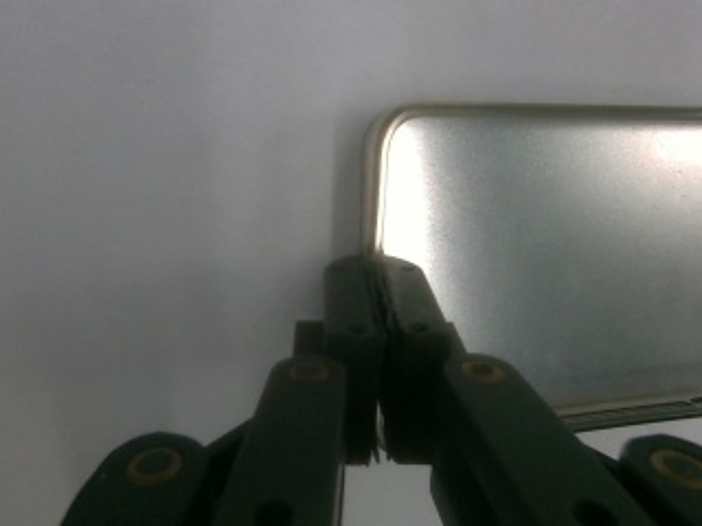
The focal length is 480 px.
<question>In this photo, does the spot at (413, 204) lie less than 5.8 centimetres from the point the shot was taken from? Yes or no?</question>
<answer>No.</answer>
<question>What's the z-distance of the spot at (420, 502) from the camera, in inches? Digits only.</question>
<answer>5.4</answer>
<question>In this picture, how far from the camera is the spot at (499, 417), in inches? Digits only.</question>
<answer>2.4</answer>
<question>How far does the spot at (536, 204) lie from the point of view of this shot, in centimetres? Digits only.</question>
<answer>12.0</answer>
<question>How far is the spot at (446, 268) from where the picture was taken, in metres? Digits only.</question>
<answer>0.118</answer>
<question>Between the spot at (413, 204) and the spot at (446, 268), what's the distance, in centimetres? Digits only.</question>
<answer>1.8</answer>
